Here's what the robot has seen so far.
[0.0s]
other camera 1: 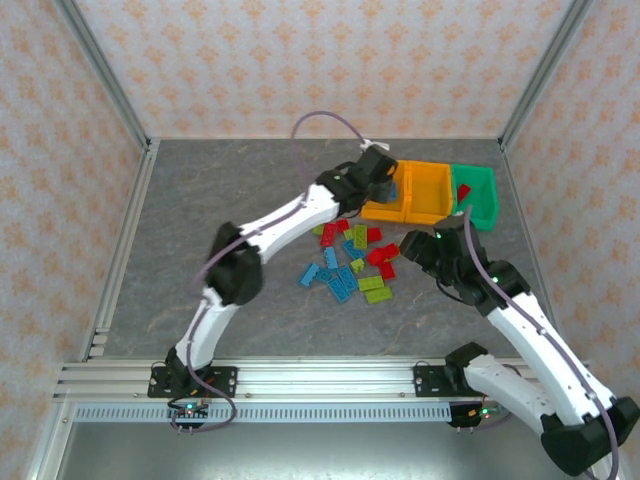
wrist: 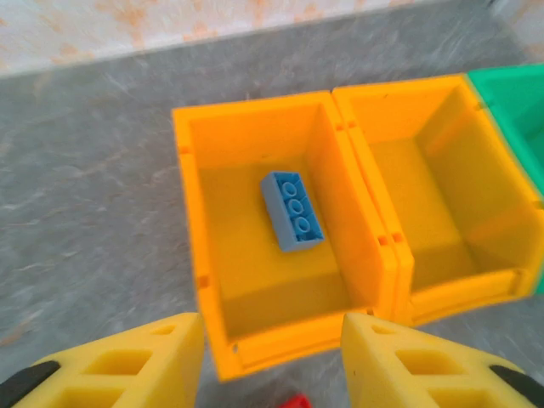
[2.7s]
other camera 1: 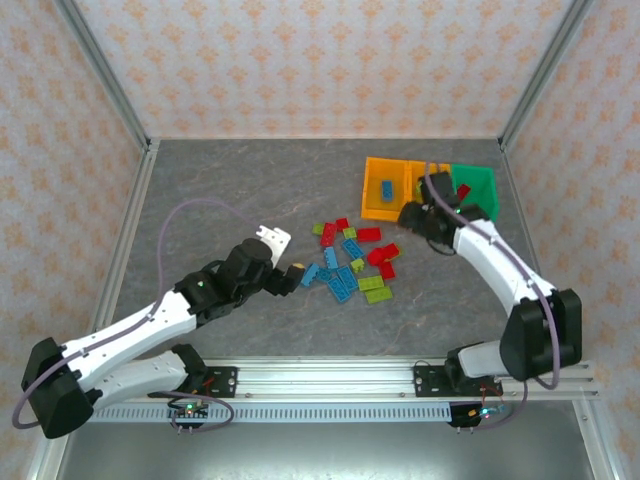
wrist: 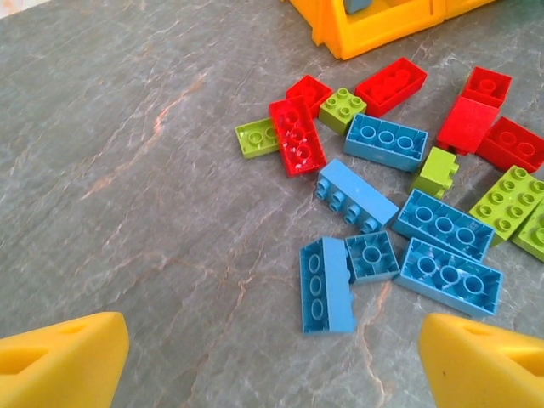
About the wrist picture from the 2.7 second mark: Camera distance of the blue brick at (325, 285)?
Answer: around 22.8 cm
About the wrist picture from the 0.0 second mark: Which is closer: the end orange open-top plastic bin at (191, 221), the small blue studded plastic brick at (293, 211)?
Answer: the end orange open-top plastic bin
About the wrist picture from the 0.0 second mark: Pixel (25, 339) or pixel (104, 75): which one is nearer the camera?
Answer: pixel (25, 339)
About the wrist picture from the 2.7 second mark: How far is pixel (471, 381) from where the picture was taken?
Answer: around 7.2 cm
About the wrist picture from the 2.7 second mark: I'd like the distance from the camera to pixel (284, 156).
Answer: around 28.4 cm
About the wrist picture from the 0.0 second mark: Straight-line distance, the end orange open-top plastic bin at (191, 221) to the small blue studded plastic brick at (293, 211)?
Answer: around 8.3 cm
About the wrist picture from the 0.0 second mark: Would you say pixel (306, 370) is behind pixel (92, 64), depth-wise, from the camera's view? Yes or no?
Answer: no
